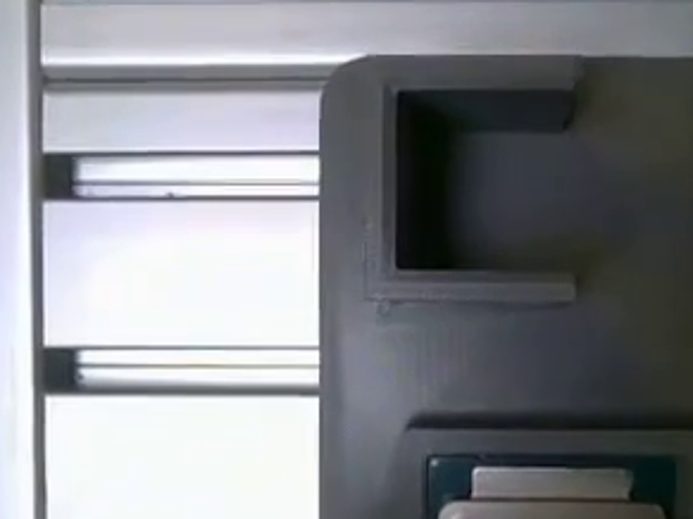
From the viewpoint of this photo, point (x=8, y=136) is 0.205 metres away.
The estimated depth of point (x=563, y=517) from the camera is 0.163 metres.
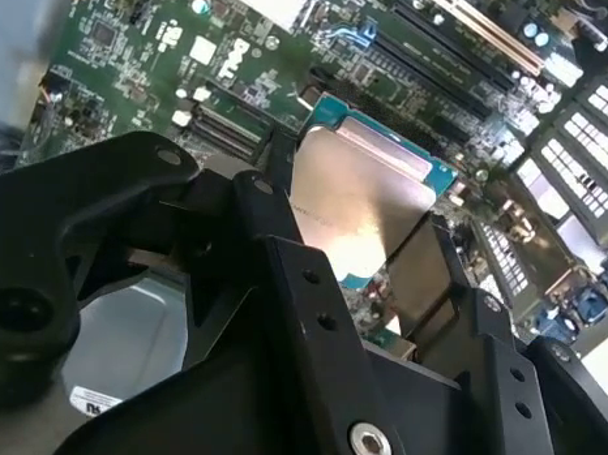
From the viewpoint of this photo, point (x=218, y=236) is 0.107 metres away.
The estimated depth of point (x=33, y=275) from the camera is 0.068 metres.
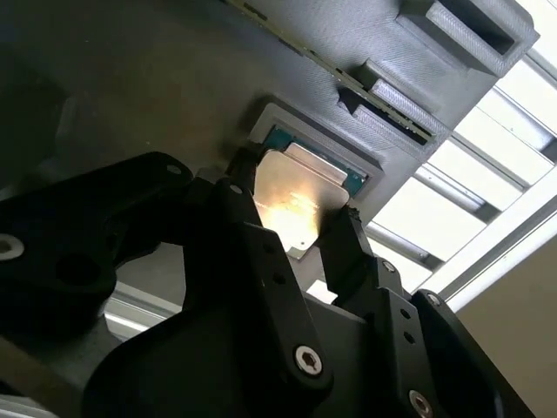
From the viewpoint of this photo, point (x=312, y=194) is 0.152 metres away.
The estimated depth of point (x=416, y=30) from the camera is 0.124 metres.
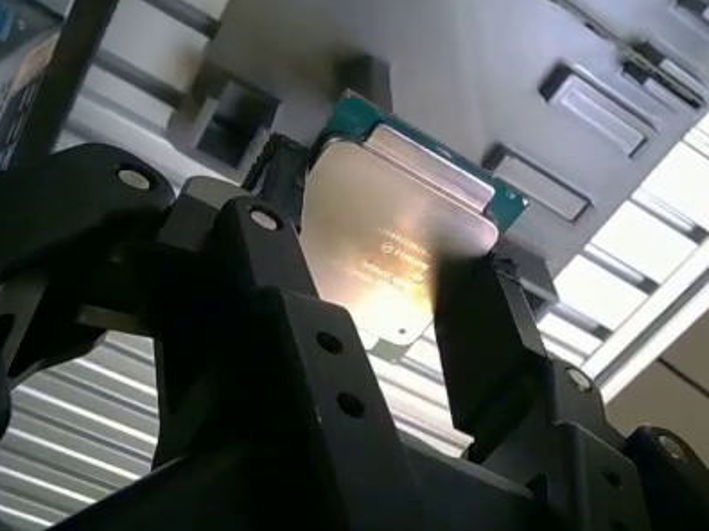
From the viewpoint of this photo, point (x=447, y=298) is 0.154 metres away.
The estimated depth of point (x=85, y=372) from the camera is 0.436 metres.
